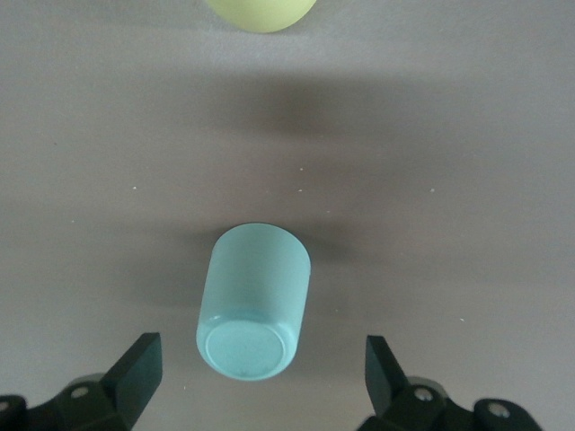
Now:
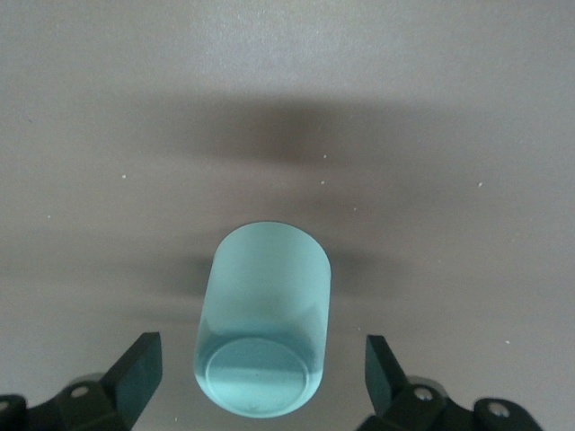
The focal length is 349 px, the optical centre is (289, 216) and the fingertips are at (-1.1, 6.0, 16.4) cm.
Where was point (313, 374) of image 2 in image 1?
[289, 347]
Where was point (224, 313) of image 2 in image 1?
[219, 302]
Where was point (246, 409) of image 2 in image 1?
[239, 374]
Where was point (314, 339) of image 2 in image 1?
[291, 321]
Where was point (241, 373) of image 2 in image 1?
[233, 347]
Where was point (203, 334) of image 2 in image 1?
[203, 317]
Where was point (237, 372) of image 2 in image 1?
[230, 346]
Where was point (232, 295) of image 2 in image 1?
[226, 288]
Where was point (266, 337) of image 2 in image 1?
[253, 320]
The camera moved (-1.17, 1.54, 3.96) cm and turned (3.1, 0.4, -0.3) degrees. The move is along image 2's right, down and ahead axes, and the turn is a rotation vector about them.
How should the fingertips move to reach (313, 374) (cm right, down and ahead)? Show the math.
Same point in image 1: (289, 347)
Lens distortion: small
Without the rotation = (289, 347) rotated by (-3.1, -0.4, 0.3) degrees = (286, 369)
Shift in x = 286 - 313 = -27 px
Pixels from centre = 286 - 289 = -3 px
Depth = (focal length * move right - pixels from centre * move ahead) / shift = (349 * (-1.17) - (-3) * 3.96) / (-27) = (-408.33 - (-11.88)) / (-27) = -396.45 / (-27) = 14.7 cm
Right of the camera = (x - centre x) * depth / focal length = (313 - 289) * 14.7 / 349 = 1.0 cm
Down from the camera = (y - centre y) * depth / focal length = (374 - 216) * 14.7 / 349 = 6.7 cm
Offset = (right, down, depth) - fingertips = (1.0, 6.7, 14.7) - (-1.1, 6.0, 16.4) = (2.1, 0.7, -1.7) cm
If I closed now, would that point be between the fingertips? maybe
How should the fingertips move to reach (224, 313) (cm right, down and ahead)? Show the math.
Same point in image 1: (219, 302)
Lens distortion: small
Without the rotation = (219, 302) rotated by (-3.1, -0.4, 0.3) degrees = (215, 322)
Shift in x = 215 - 224 = -9 px, too small to triangulate
Depth by eye ≈ 14.9 cm
Right of the camera = (x - centre x) * depth / focal length = (224 - 289) * 14.9 / 349 = -2.8 cm
Down from the camera = (y - centre y) * depth / focal length = (313 - 216) * 14.9 / 349 = 4.1 cm
Offset = (right, down, depth) - fingertips = (-2.8, 4.1, 14.9) - (-1.1, 6.0, 16.4) = (-1.7, -1.9, -1.5) cm
If I closed now, would that point be between the fingertips? no
